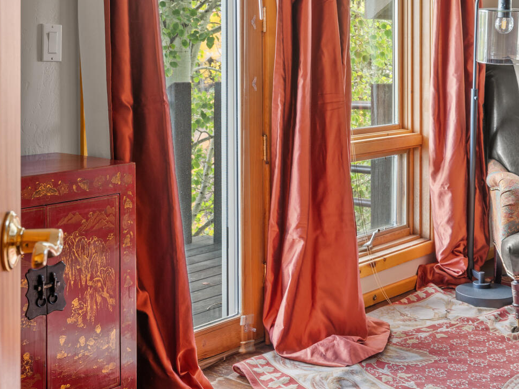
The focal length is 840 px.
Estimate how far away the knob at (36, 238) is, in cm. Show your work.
Edge pixels: (1, 240), (63, 240)
Physical span ≈ 7.8 cm
Span in the image = 63 − 1 = 62 px
Depth = focal length × physical span ÷ span in the image = 840 × 7.8 ÷ 62 = 105.7 cm
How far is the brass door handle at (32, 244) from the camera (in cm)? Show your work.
Edge pixels: (1, 240), (63, 240)
Physical span ≈ 7.9 cm
Span in the image = 63 − 1 = 62 px
Depth = focal length × physical span ÷ span in the image = 840 × 7.9 ÷ 62 = 107.0 cm
